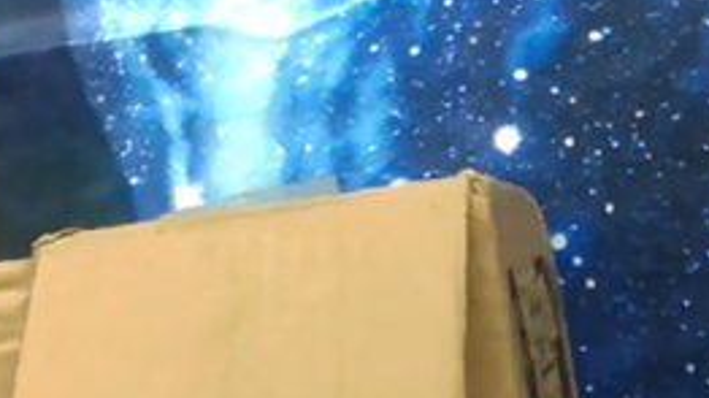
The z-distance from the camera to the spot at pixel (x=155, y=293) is twenty-eight centimetres.
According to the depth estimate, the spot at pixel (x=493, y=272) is twenty-six centimetres from the camera.
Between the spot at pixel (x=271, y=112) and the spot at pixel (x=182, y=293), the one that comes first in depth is the spot at pixel (x=182, y=293).
